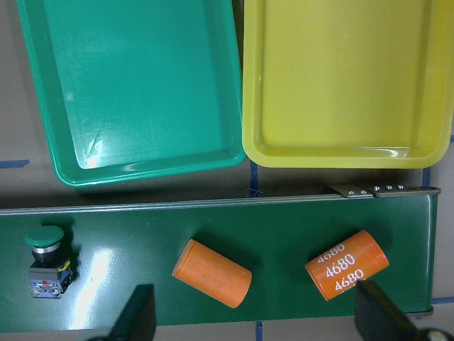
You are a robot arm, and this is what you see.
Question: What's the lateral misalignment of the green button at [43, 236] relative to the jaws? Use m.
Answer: left: 0.225

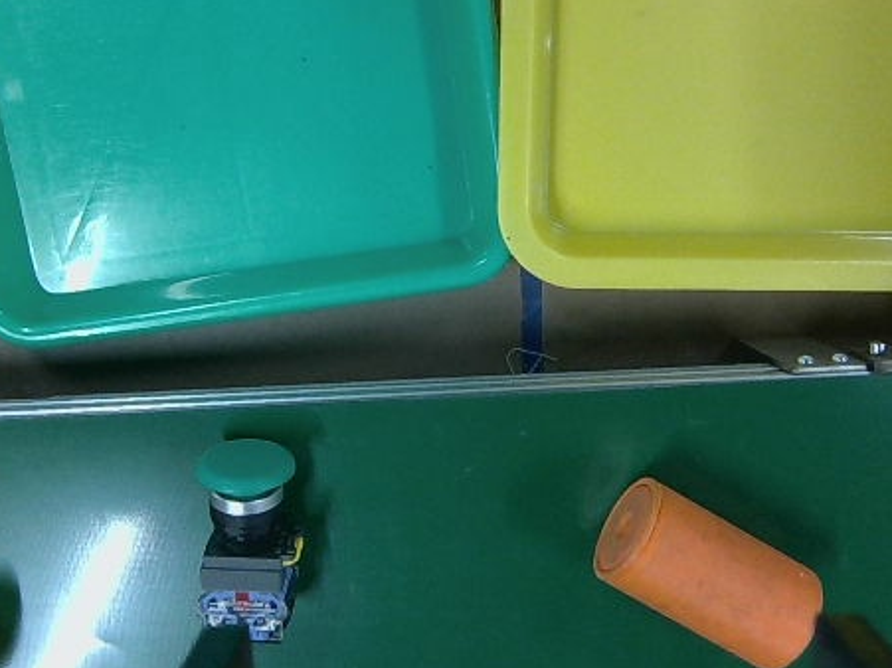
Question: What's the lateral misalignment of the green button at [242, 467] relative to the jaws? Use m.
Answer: left: 0.100

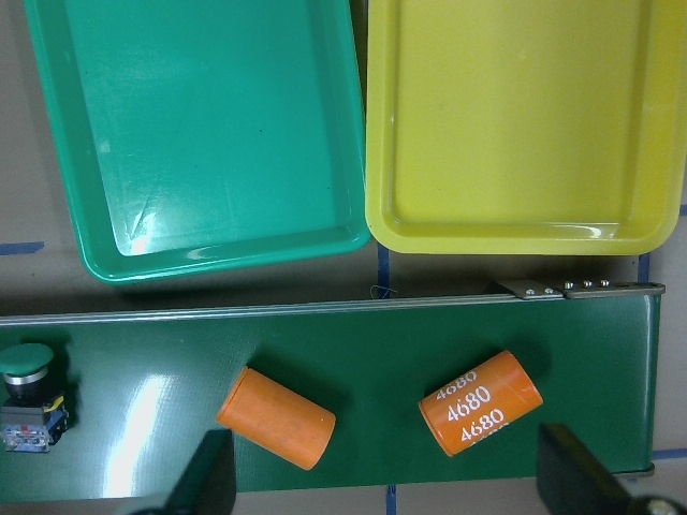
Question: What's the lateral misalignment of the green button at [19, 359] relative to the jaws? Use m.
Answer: left: 0.259

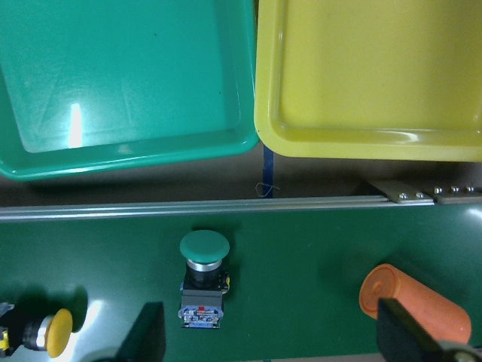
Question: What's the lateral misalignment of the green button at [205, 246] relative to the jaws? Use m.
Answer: left: 0.042

